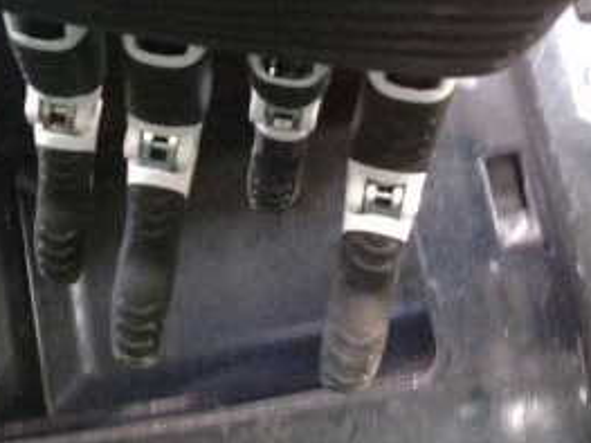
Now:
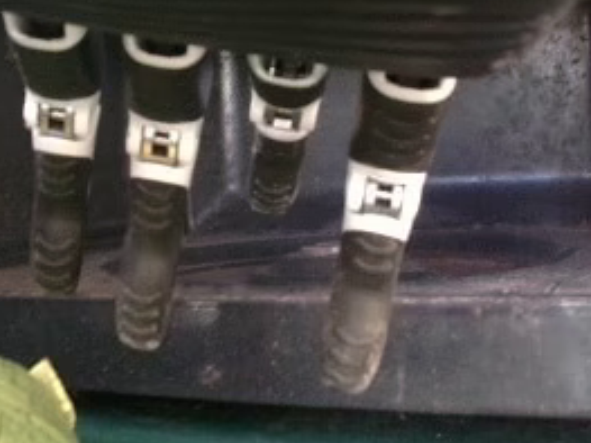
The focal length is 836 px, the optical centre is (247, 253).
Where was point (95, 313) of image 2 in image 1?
out of view
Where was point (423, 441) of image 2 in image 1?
out of view
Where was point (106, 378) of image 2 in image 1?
out of view
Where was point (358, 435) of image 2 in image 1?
out of view
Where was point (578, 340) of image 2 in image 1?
out of view
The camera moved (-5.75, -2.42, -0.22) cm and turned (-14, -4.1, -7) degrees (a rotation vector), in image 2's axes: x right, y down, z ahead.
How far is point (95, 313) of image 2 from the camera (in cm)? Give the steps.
Same point in image 1: out of view, so can't triangulate
Depth ≈ 28.5 cm
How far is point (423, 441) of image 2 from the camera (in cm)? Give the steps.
Same point in image 1: out of view, so can't triangulate
Depth ≈ 25.3 cm
